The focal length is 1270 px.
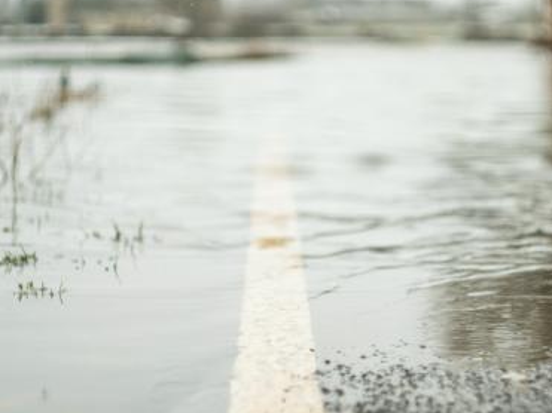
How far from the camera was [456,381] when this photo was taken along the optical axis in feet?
11.5

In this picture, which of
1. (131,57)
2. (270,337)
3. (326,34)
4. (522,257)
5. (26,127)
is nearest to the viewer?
(270,337)

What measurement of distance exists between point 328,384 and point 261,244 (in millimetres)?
2578

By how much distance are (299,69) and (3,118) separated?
2329cm

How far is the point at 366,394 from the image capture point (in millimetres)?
3365

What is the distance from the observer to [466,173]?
9325 mm

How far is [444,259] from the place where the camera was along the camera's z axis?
18.2ft

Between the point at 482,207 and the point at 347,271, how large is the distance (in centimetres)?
223

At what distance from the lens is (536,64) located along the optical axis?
38722 millimetres

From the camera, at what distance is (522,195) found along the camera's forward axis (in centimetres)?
790

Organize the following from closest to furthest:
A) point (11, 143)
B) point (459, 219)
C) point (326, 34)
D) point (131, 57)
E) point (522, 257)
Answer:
point (522, 257), point (459, 219), point (11, 143), point (131, 57), point (326, 34)

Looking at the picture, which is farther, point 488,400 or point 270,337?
point 270,337

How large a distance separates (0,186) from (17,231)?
1.91 metres

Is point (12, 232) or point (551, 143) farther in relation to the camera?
point (551, 143)

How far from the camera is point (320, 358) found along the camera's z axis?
3782 mm

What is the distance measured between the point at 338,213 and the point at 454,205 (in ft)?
2.40

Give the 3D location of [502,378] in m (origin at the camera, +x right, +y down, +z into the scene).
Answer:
(0.62, 0.47, 3.51)

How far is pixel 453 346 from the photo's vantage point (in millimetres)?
3897

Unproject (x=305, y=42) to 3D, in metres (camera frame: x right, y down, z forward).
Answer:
(1.84, -10.17, 78.46)

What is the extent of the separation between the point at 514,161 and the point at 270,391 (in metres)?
7.15

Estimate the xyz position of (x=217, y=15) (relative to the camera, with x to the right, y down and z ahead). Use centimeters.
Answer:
(-261, -859, 5704)

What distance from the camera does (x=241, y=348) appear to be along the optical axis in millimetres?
3919
